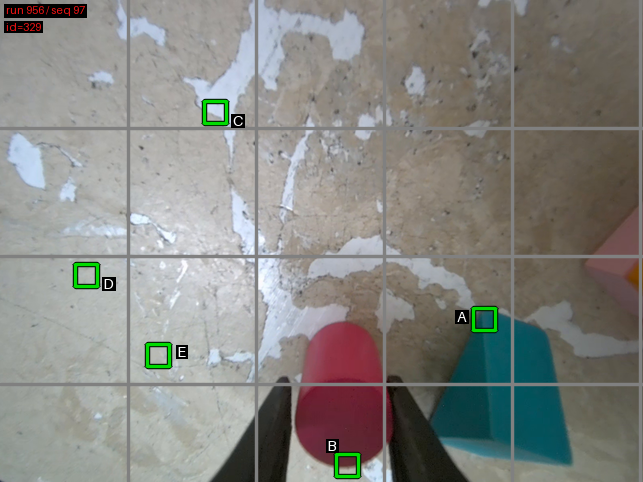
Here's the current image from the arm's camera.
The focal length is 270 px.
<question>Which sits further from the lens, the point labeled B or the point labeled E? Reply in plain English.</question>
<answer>The point labeled E.</answer>
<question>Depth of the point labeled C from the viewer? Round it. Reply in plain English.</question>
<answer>Maybe 10 cm.</answer>
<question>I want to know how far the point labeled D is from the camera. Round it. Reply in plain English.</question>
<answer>That's 11 cm.</answer>
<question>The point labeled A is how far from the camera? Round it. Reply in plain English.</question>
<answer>Close to 10 cm.</answer>
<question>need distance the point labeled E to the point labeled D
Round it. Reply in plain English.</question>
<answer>Roughly 4 cm in a straight line.</answer>
